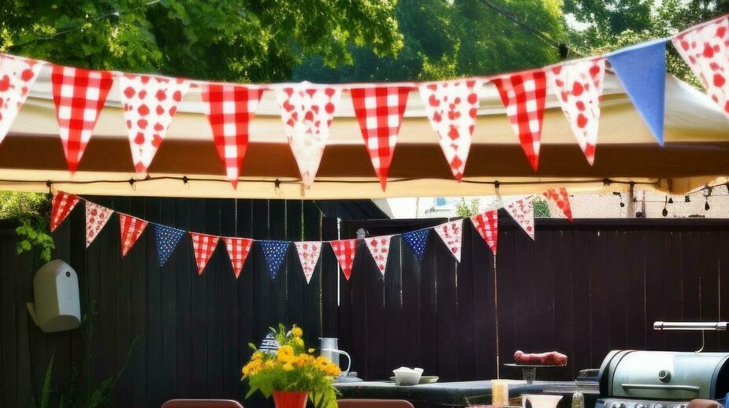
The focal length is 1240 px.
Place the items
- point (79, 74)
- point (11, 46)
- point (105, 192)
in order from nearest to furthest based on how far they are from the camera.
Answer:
point (79, 74) → point (105, 192) → point (11, 46)

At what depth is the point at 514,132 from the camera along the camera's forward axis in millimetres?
5132

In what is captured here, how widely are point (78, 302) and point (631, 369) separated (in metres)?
4.17

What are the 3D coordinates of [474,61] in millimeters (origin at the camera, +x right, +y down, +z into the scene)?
(2406, -3146, 27695)

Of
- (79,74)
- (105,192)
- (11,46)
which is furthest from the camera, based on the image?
(11,46)

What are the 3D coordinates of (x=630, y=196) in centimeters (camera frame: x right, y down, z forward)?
(155, -4, 732)

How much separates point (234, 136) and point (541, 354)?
144 inches

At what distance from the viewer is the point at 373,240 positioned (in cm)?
813

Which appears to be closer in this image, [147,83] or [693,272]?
[147,83]

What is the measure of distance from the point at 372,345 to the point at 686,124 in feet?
15.3

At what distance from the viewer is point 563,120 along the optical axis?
531 cm

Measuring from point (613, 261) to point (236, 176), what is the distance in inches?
202

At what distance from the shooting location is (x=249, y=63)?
35.9 ft

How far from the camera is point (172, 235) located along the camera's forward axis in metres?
7.97

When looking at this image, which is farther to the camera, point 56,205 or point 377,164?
point 56,205

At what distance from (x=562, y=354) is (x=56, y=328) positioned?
3666 mm

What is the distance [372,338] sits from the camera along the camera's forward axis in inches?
370

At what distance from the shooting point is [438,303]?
9368 mm

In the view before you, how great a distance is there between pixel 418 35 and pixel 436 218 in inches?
735

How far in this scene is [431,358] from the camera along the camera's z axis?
30.7ft

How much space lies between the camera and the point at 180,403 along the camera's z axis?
19.5 ft

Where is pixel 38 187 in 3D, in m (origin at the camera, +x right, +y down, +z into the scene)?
(-1.73, -0.09, 6.52)

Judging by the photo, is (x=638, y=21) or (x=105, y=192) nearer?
(x=105, y=192)
